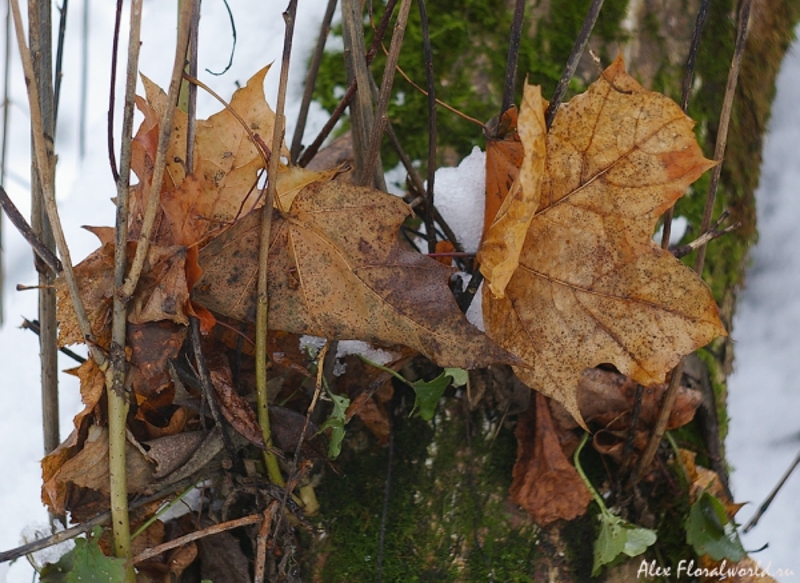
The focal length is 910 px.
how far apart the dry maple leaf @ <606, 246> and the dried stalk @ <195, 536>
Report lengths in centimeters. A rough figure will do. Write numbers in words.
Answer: Nineteen centimetres
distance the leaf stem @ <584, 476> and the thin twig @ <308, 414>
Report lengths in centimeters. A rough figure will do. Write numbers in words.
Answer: Twelve centimetres
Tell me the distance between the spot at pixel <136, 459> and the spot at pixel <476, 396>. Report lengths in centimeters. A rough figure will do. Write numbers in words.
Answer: Fourteen centimetres
